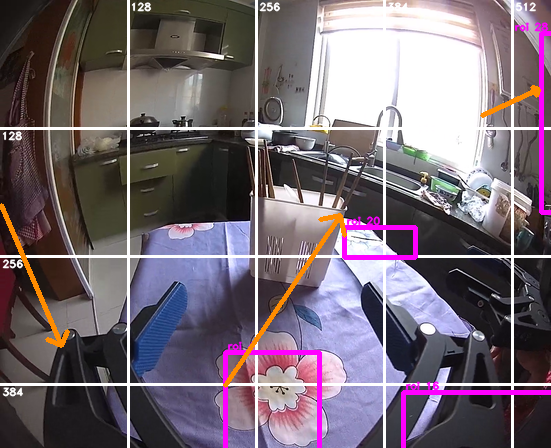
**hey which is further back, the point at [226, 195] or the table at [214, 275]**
point at [226, 195]

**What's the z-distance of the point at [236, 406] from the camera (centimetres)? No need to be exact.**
17

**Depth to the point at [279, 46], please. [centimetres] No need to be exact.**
156

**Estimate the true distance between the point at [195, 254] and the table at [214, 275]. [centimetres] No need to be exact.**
8

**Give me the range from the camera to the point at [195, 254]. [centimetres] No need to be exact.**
42

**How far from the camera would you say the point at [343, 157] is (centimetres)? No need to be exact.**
127

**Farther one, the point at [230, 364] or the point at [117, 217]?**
point at [117, 217]

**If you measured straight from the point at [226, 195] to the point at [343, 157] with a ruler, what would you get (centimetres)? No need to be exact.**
105

